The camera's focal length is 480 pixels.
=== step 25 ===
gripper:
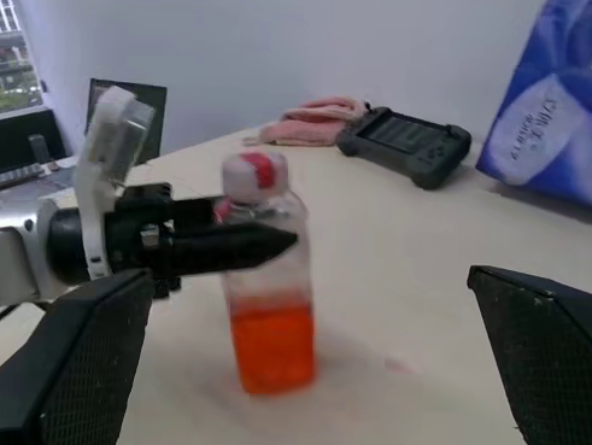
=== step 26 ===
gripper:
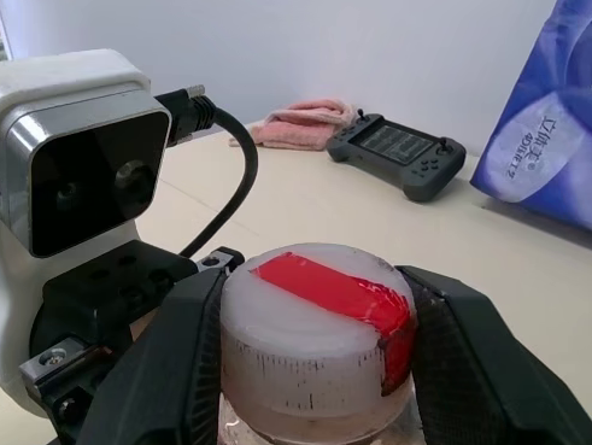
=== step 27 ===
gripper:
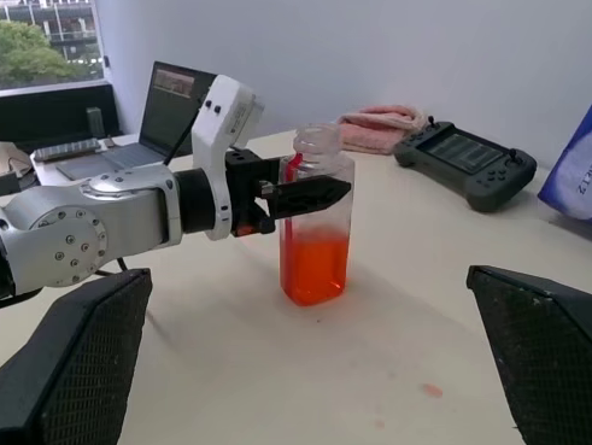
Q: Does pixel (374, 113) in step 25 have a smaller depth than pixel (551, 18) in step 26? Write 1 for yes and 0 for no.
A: 0
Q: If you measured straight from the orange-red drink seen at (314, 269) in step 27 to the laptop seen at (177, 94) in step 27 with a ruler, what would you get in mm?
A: 727
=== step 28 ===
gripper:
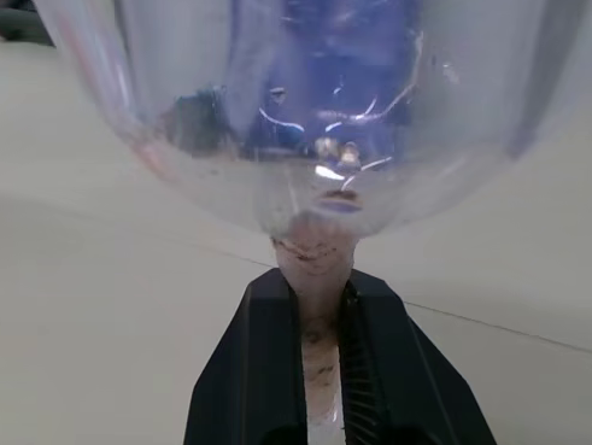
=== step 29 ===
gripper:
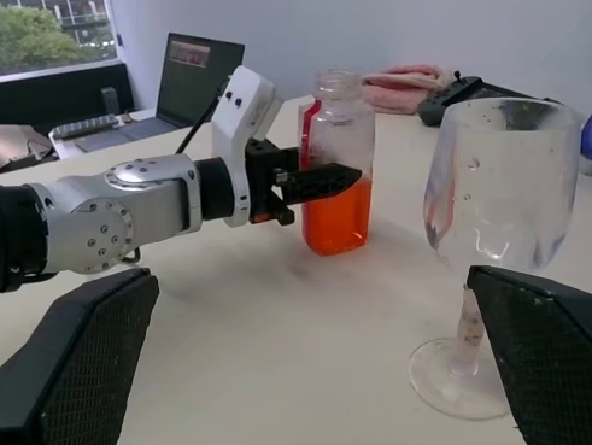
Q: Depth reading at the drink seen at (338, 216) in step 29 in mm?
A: 408
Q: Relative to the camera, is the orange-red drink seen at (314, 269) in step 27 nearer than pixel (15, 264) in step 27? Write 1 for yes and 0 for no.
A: 0
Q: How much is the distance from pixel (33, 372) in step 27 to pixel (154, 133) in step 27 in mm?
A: 1042
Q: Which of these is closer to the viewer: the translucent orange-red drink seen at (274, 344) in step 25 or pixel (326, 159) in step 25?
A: translucent orange-red drink seen at (274, 344) in step 25
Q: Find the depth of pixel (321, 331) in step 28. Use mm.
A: 85
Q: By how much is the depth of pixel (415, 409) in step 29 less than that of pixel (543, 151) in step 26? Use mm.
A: 214
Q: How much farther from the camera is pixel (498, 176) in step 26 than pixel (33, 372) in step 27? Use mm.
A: 471
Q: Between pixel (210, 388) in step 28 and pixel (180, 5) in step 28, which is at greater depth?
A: pixel (180, 5) in step 28
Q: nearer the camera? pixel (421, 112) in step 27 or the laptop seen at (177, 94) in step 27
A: pixel (421, 112) in step 27
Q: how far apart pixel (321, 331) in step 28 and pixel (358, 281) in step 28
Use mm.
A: 11
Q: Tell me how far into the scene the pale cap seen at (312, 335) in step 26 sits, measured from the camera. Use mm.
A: 79
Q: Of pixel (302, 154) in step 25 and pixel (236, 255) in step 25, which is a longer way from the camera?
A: pixel (302, 154) in step 25
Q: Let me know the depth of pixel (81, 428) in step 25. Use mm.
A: 65
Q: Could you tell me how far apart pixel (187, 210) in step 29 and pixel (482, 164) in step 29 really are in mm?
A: 200
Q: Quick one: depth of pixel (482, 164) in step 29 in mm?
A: 224
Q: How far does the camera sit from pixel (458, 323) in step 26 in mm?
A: 74
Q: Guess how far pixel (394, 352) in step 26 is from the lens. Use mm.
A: 81
